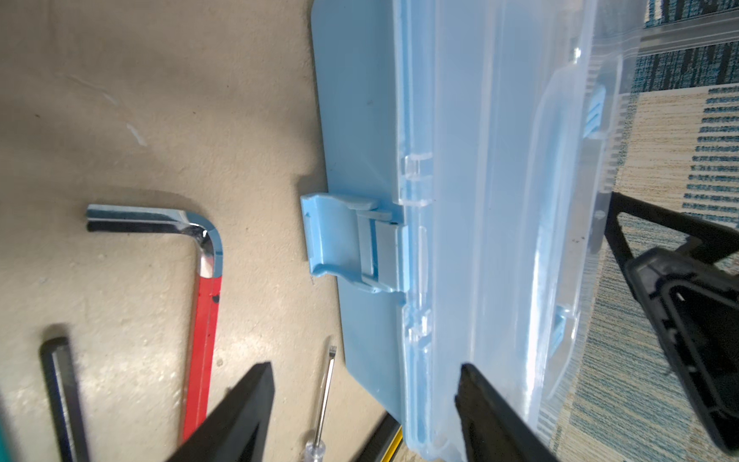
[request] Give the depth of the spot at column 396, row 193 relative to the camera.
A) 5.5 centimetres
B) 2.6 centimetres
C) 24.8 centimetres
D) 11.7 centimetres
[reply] D) 11.7 centimetres
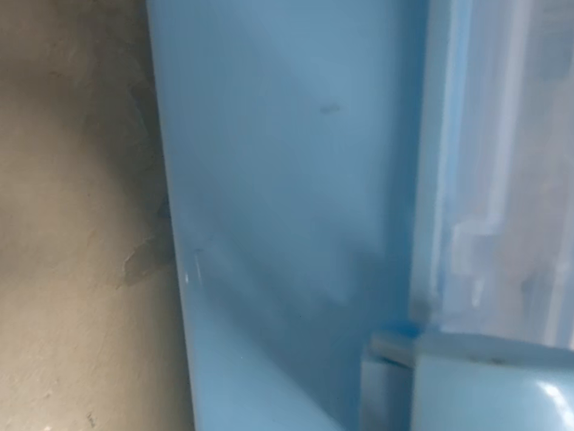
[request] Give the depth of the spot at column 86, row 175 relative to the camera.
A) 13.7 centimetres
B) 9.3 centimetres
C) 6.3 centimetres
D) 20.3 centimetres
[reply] A) 13.7 centimetres
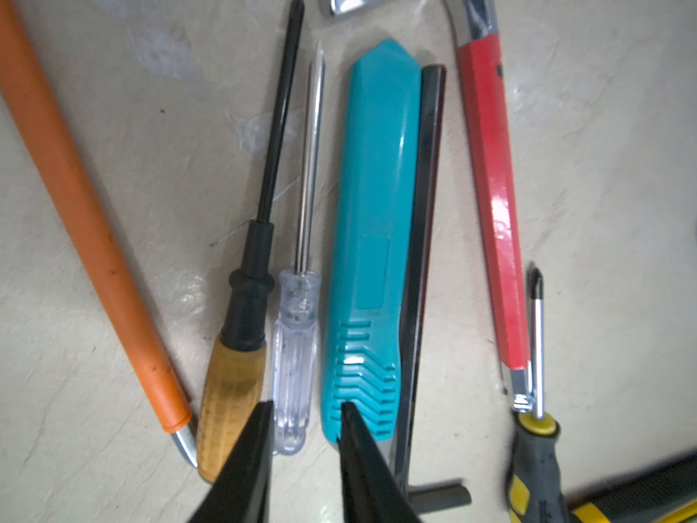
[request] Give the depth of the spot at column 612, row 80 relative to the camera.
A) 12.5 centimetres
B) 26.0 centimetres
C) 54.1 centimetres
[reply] A) 12.5 centimetres
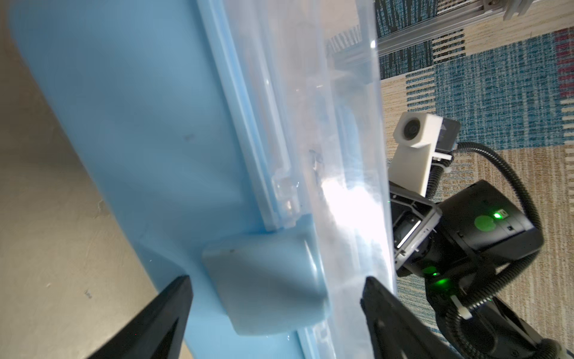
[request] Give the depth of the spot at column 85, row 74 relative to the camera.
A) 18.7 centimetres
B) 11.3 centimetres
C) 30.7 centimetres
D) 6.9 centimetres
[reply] D) 6.9 centimetres
